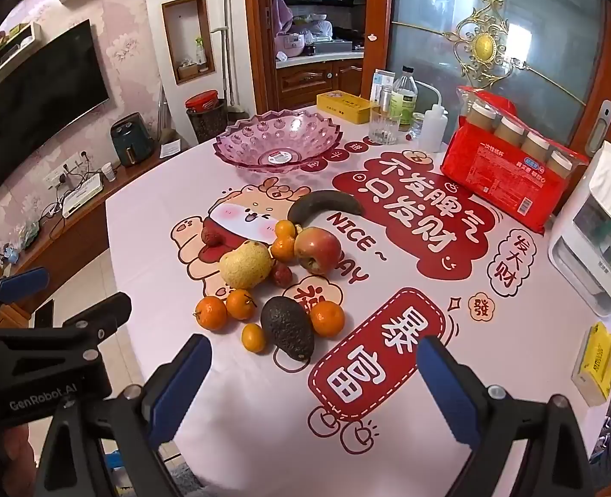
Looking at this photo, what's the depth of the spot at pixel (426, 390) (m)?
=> approximately 0.268 meters
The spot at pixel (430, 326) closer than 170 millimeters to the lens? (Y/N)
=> N
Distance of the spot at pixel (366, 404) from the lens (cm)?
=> approximately 26.5 centimeters
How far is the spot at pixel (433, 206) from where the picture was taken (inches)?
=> approximately 18.6 inches
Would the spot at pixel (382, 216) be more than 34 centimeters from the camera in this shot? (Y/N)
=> Y
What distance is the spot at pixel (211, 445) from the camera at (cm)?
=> approximately 23.3 centimeters
